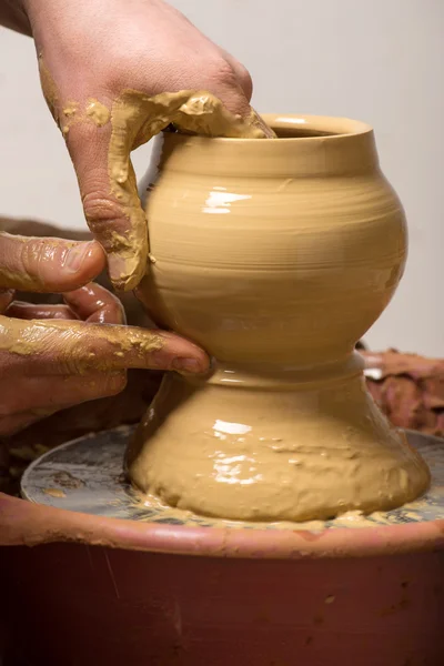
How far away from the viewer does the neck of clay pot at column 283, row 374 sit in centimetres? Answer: 79.8
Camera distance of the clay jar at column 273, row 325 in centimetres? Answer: 78.0
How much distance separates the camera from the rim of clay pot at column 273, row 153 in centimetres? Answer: 76.8
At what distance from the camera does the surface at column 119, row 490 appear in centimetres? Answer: 82.7
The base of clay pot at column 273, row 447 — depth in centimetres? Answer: 78.8
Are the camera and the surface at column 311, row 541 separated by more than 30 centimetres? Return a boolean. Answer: true
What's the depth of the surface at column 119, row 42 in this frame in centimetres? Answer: 78.2
